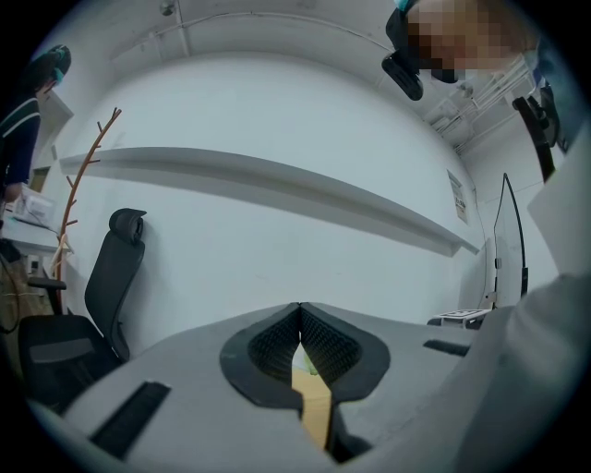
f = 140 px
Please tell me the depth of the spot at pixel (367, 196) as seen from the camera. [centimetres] 68 cm
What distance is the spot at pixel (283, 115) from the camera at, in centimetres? 60 cm
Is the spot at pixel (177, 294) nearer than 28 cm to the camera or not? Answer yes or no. No
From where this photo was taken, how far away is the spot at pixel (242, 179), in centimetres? 69 cm
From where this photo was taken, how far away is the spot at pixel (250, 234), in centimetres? 66 cm
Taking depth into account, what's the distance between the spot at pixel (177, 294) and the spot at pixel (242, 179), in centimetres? 67 cm
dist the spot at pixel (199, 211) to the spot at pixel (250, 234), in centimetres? 30 cm
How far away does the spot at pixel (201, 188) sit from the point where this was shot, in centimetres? 64 cm
